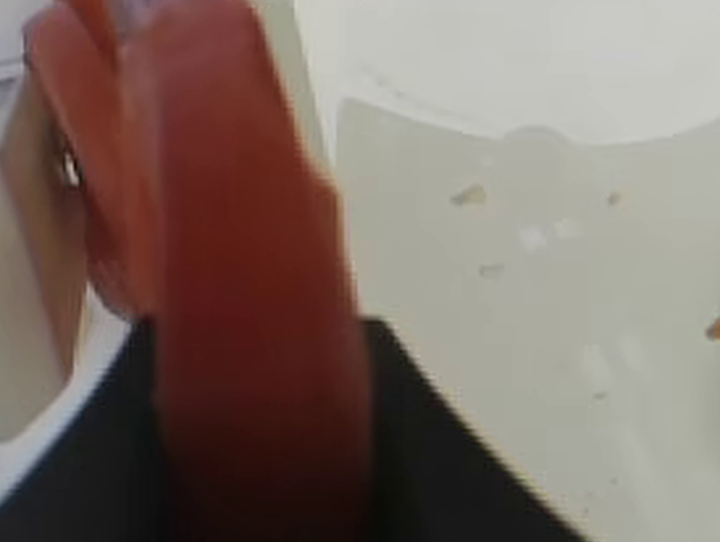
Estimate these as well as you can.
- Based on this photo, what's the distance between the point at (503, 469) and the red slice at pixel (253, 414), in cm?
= 1.8
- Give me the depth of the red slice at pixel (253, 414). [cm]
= 9.7
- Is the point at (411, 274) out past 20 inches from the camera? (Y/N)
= N.
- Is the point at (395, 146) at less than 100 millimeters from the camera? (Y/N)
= N.
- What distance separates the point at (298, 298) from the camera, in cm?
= 9.7
